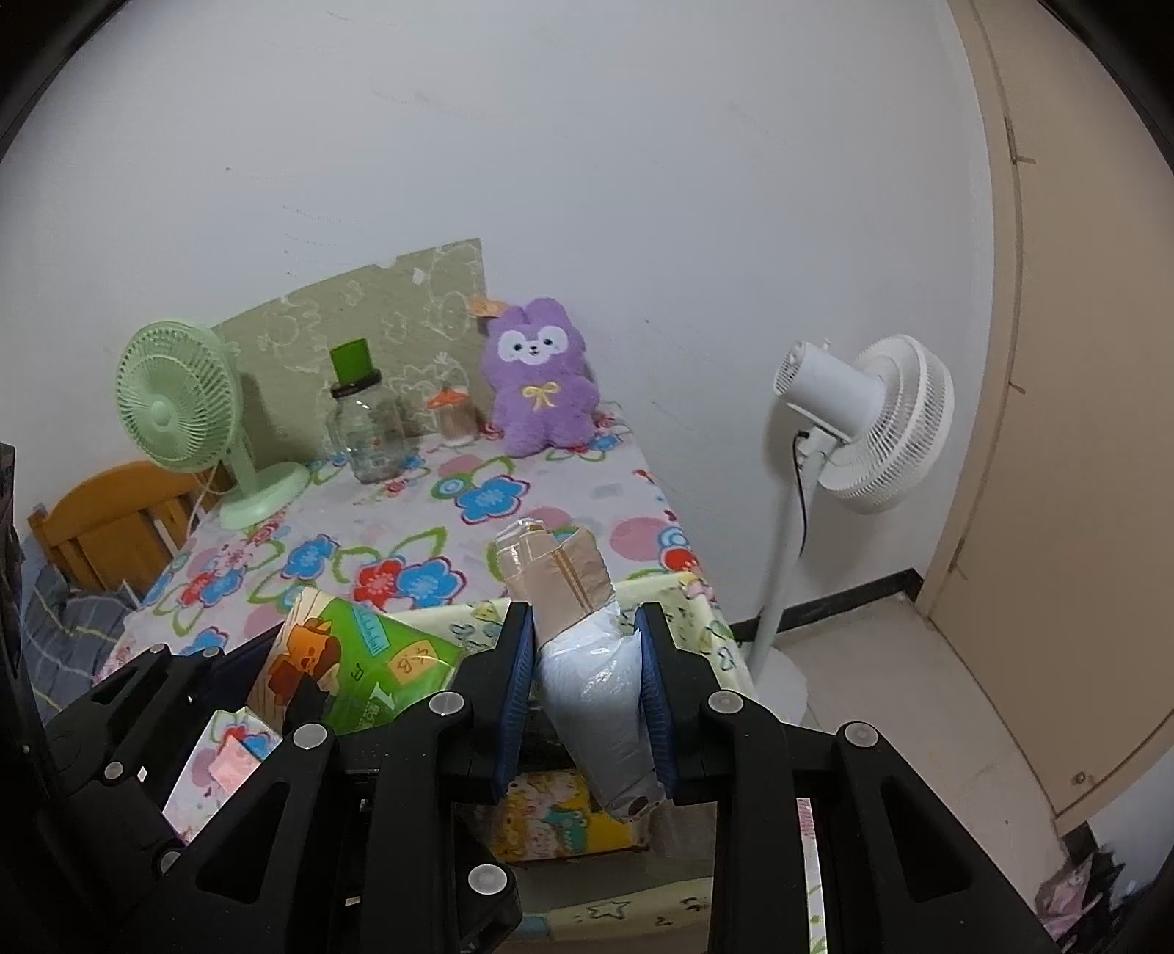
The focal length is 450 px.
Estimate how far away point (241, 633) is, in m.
0.339
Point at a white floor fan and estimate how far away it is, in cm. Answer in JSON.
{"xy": [882, 412], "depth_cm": 52.6}
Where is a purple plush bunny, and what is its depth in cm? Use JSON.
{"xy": [532, 362], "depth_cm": 54.3}
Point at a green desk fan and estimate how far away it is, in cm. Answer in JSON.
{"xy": [202, 395], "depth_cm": 38.6}
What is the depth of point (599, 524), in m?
0.426
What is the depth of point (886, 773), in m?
0.052
